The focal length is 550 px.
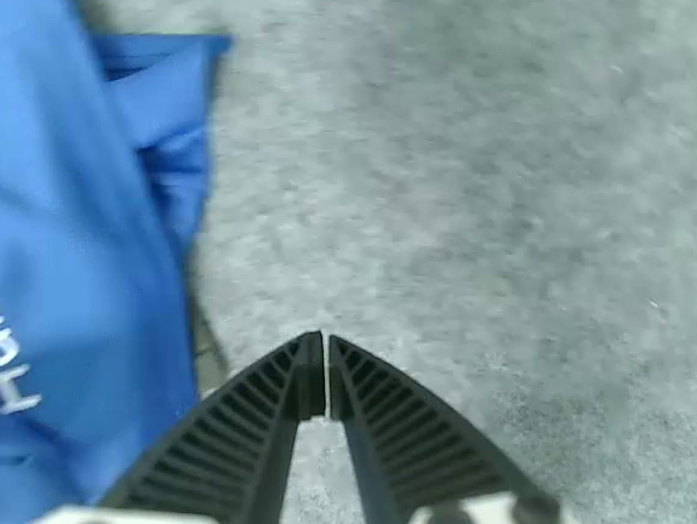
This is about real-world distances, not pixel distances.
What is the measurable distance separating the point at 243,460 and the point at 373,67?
194mm

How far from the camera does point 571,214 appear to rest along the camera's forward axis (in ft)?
0.797

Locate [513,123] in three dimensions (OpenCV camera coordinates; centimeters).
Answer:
(7.2, -6.1, 24.0)

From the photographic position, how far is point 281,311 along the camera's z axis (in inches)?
10.25

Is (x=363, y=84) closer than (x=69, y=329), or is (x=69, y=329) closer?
(x=69, y=329)

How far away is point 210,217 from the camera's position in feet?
0.843

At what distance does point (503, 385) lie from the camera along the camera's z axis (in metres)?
0.256

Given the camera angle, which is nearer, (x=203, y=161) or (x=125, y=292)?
(x=125, y=292)

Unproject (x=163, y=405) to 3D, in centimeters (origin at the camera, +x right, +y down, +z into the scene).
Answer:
(-8.0, 6.2, 23.8)

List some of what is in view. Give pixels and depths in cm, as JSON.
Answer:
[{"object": "blue shirt", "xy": [66, 206], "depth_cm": 21.0}]

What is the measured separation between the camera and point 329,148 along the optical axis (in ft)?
0.814

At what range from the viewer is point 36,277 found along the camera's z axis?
20.8cm

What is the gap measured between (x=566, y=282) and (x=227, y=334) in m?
0.160

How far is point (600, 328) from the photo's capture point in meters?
0.249

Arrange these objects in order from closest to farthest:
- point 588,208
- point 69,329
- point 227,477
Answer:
point 227,477 < point 69,329 < point 588,208

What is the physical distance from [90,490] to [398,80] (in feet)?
0.687

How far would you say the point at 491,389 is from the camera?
10.13 inches

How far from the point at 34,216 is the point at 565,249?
0.219 meters
